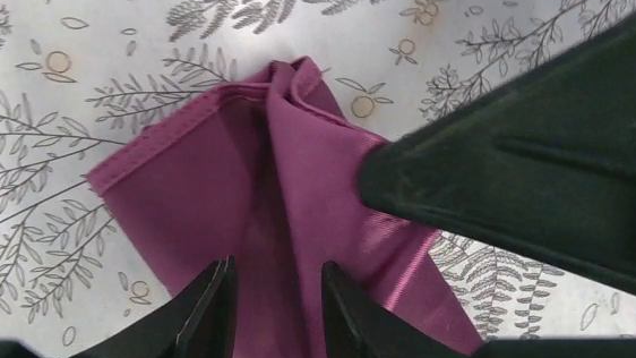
> I'm aiming for the cloth seen at (x=229, y=182): left or right from here?
(1) left
(2) right
1
> What's the camera depth reading for the cloth seen at (x=229, y=182)?
(1) 22.4 cm
(2) 31.4 cm
(3) 16.0 cm
3
